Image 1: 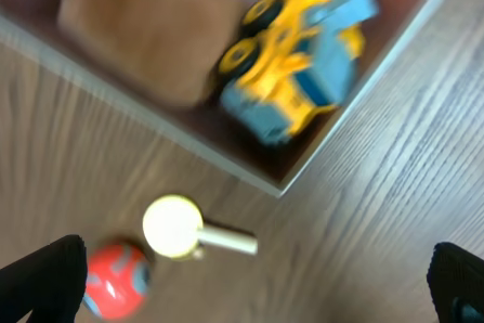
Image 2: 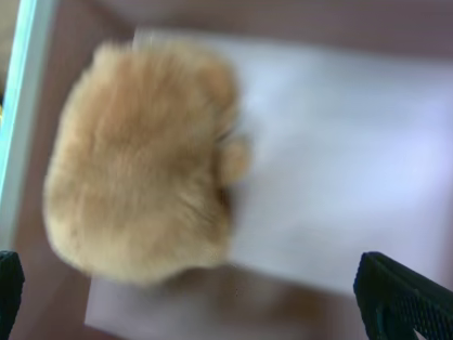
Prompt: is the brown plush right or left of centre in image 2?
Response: Left.

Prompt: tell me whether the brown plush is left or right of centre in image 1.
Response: Left.

